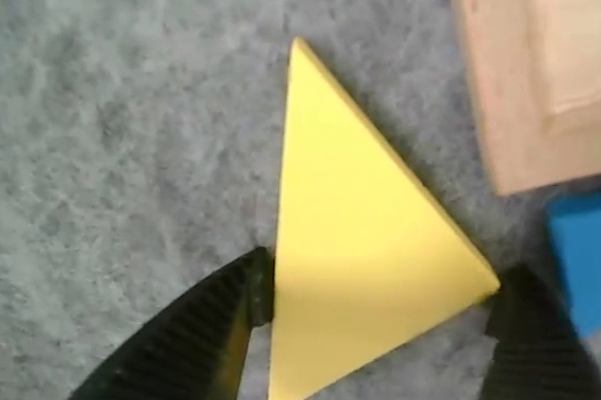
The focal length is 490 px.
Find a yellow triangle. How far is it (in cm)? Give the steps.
Position in the image: (377, 267)
Edges: (278, 227), (464, 236)
Span in pixels = sqrt((464 - 278)**2 + (236 - 227)**2) = 186 px
Real span ~ 3.8 cm
Distance from the camera = focal length * real span / span in pixels = 490 * 3.8 / 186 = 10.0 cm
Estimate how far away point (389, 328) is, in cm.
11.0
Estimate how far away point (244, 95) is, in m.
0.09
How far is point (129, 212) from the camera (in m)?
0.11
